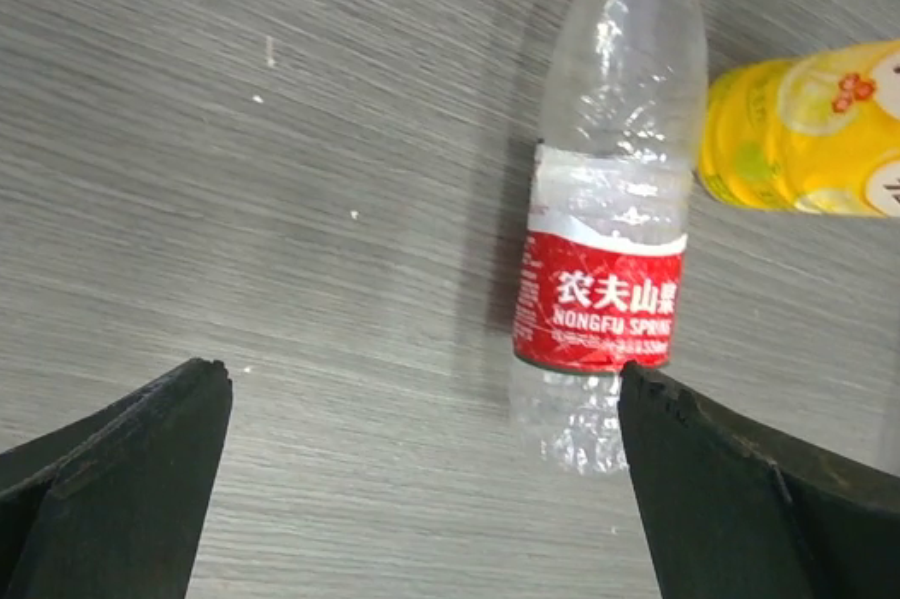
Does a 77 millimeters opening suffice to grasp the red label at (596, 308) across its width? yes
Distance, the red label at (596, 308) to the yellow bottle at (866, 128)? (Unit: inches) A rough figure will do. 4 inches
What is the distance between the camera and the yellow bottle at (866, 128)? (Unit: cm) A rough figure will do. 23 centimeters
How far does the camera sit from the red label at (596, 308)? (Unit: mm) 245 millimeters
